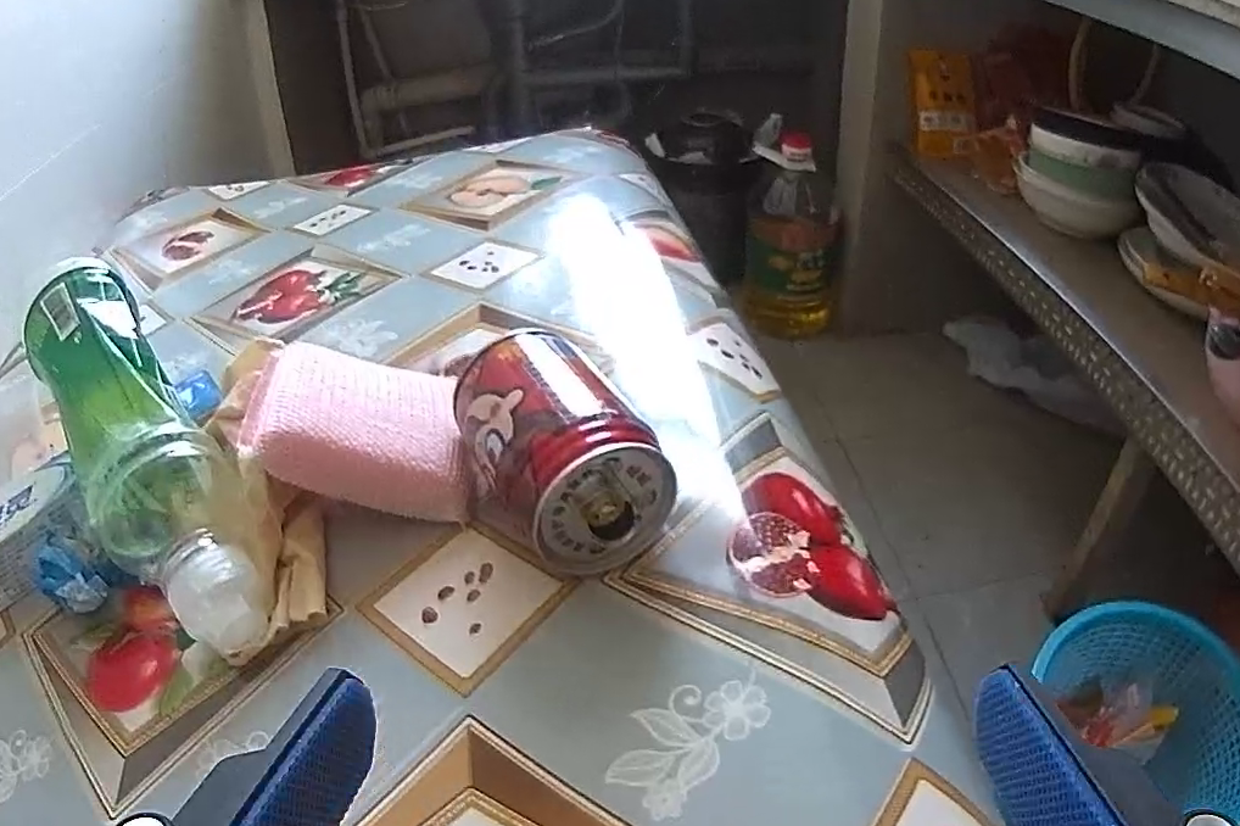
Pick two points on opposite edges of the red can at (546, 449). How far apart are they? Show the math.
True span ≈ 10.4 cm
Edges: (468, 365), (640, 551)
Span in the image = √((640 - 468)² + (551 - 365)²) = 253 px
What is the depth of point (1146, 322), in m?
0.664
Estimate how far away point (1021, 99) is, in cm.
95.5
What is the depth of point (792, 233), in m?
1.151
